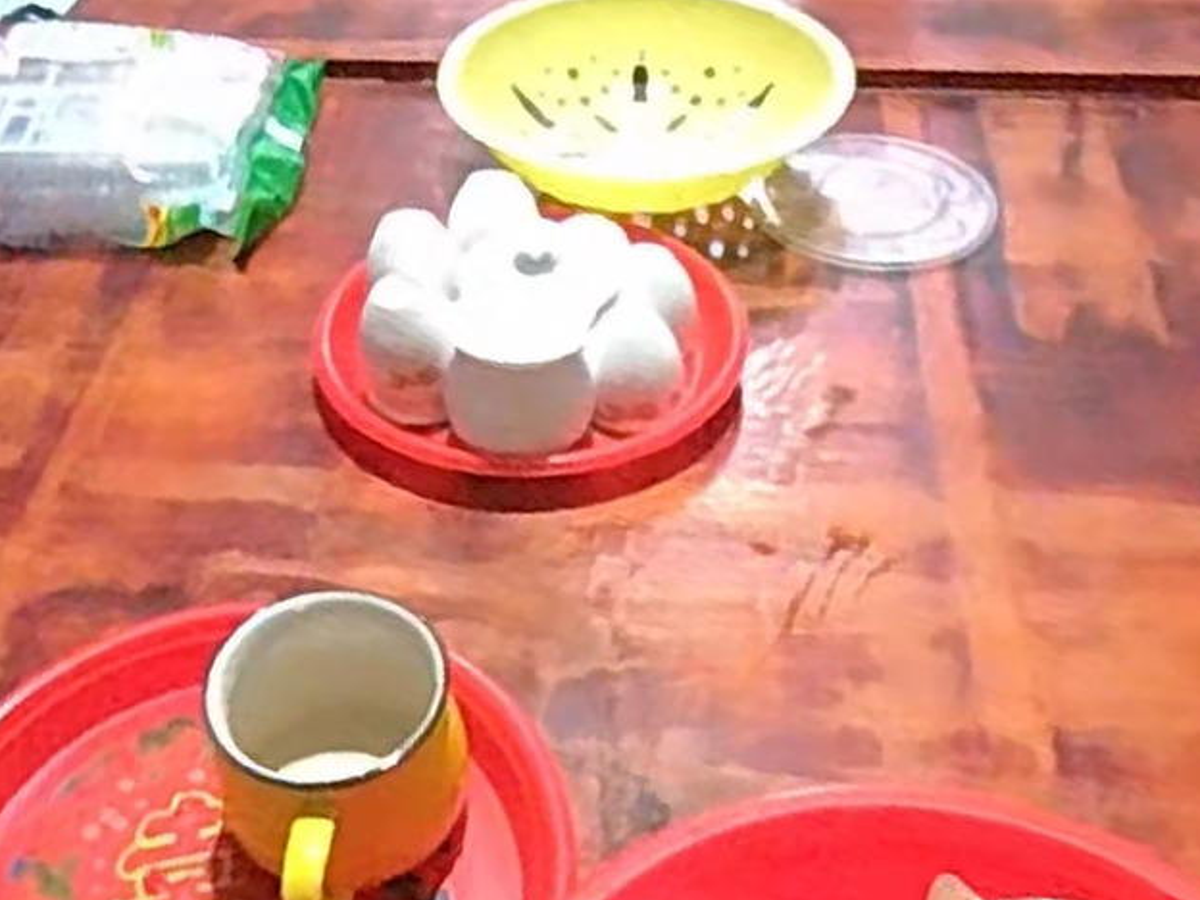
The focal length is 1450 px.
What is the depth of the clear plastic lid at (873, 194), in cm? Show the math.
Edge pixels: (748, 203), (998, 203)
Physical size ≈ 15.3 cm
Apparent size = 998 - 748 = 250 px
Distance from the camera = focal length · physical size / apparent size = 1450 · 15.3 / 250 = 88.7 cm
